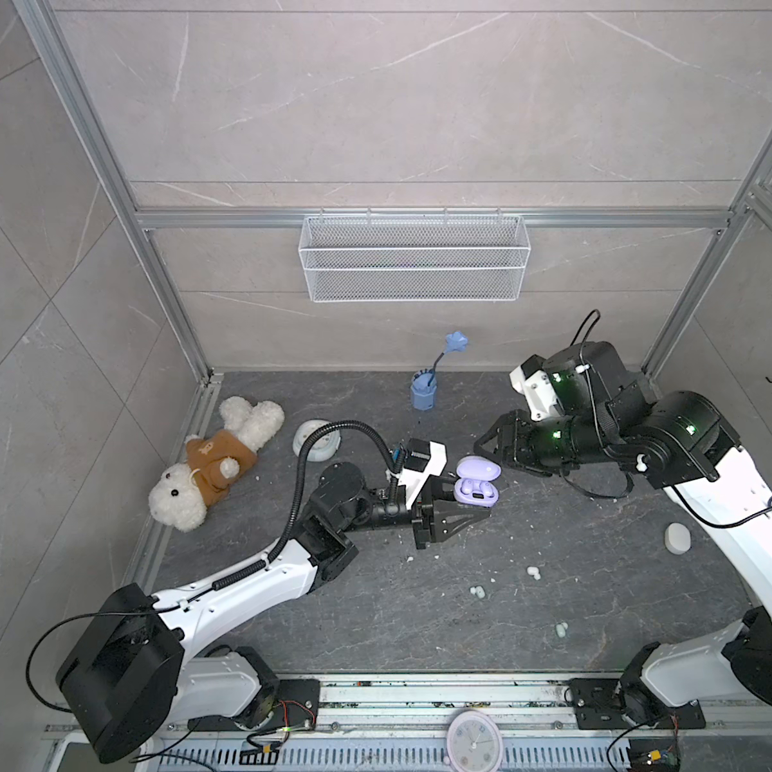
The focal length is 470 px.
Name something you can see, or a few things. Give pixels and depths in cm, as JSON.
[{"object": "blue cup holder", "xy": [424, 382], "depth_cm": 108.8}, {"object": "white plush bear toy", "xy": [249, 426], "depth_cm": 98.6}, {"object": "white wire mesh basket", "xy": [400, 264], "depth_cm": 89.8}]
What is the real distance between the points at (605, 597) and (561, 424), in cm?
51.6
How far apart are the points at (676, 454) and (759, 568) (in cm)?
12.7
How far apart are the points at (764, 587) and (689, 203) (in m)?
0.80
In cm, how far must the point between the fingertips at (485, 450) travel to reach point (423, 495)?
10.7
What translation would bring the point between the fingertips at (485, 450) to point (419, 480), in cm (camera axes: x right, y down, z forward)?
-9.3, 3.3, -5.9
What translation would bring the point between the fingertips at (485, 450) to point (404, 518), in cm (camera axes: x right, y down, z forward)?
-11.1, 8.8, -2.7
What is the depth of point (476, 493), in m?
0.62
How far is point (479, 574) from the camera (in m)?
0.89
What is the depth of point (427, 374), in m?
1.09
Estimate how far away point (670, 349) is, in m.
1.19
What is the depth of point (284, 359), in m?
1.26
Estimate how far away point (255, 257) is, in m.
1.01
